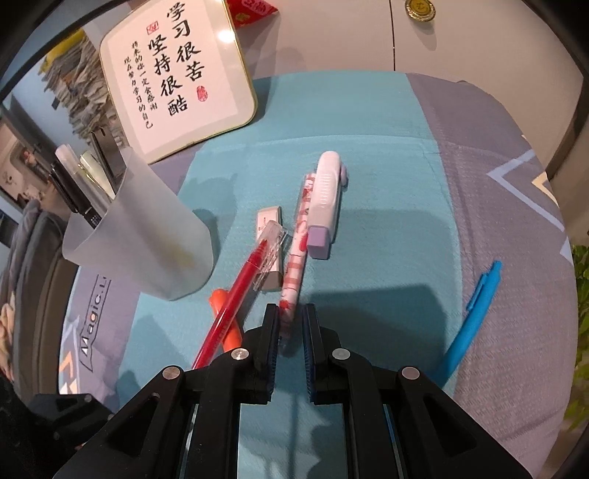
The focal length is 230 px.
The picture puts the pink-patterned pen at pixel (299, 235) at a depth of 141 millimetres.
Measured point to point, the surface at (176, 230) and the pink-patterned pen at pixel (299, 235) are 77 millimetres apart.
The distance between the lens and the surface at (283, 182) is 179 millimetres.
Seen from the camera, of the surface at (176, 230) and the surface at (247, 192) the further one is the surface at (247, 192).
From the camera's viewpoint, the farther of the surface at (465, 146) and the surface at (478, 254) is the surface at (465, 146).
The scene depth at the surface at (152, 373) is 135 millimetres.
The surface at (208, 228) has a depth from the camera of 178 millimetres.
